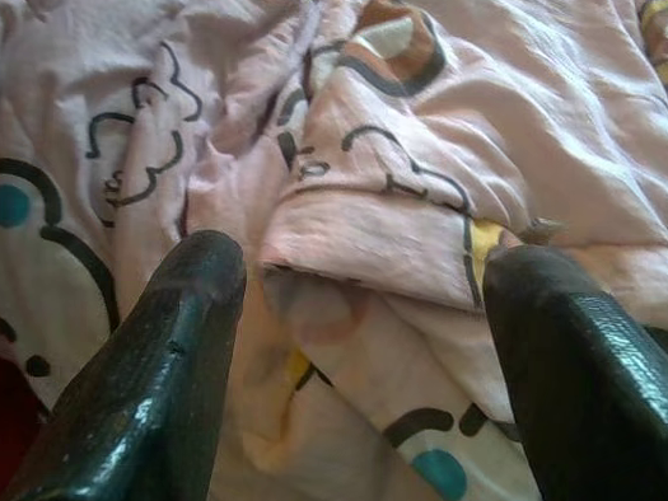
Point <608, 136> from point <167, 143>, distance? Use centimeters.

around 23.0 centimetres

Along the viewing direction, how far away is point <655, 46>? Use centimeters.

around 29.5 centimetres

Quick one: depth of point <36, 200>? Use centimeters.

around 26.4 centimetres

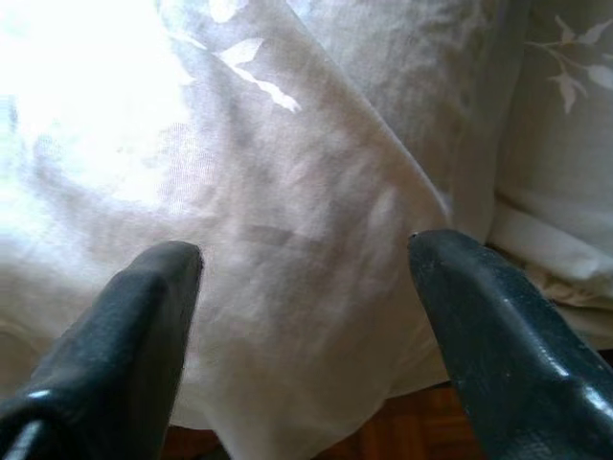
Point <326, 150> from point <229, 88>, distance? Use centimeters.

around 4.2 centimetres

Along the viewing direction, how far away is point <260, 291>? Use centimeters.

around 14.0 centimetres

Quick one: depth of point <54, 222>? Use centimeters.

around 14.2 centimetres

